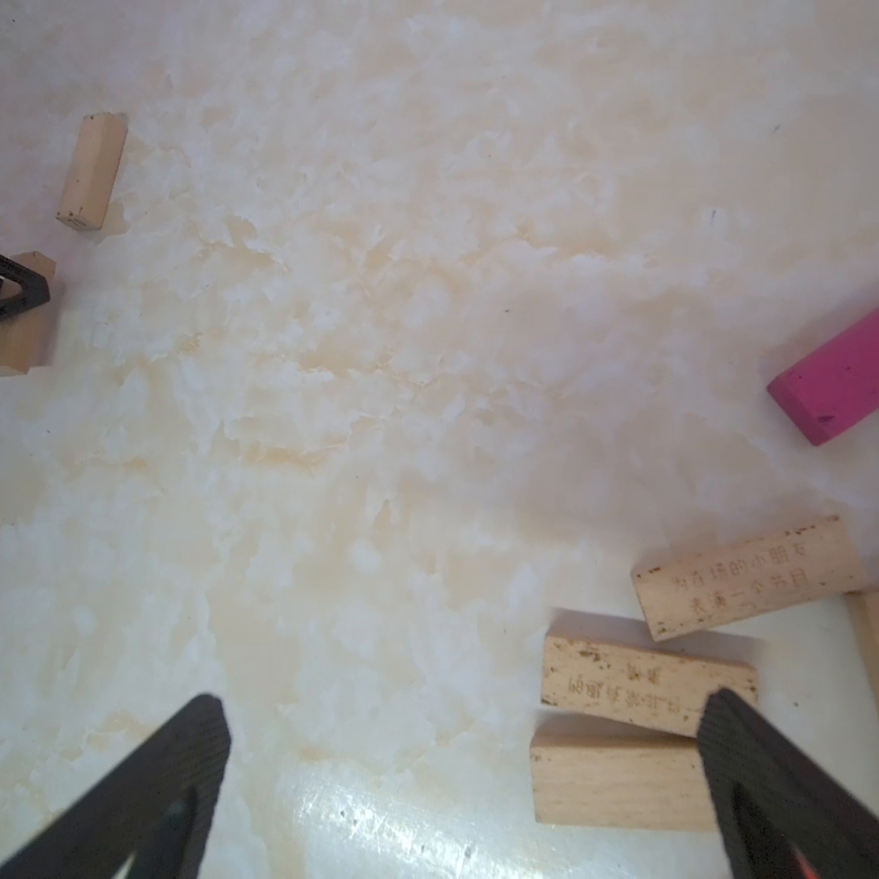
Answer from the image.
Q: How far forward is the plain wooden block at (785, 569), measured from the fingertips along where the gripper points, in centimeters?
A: about 7.9 cm
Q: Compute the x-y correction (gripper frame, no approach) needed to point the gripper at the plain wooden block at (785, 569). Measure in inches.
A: right: 4.7 in, down: 1.2 in
